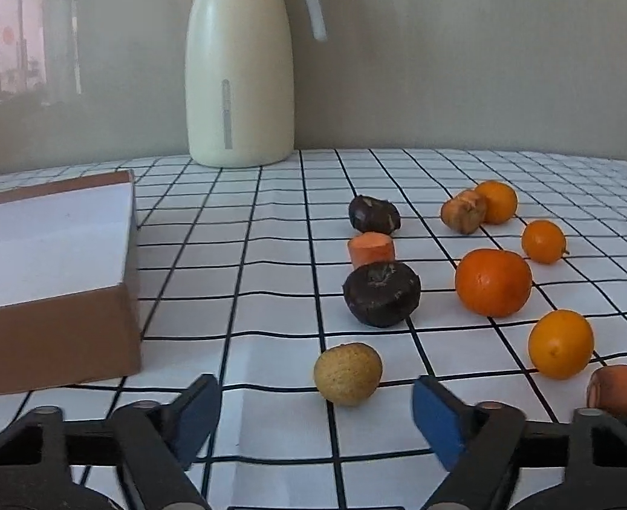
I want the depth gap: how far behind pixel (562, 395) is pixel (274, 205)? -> Approx. 22.3 centimetres.
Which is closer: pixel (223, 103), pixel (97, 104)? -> Pixel (223, 103).
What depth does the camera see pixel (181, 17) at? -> Approx. 54.1 centimetres.
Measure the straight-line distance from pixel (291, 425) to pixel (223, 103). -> Approx. 40.1 centimetres.
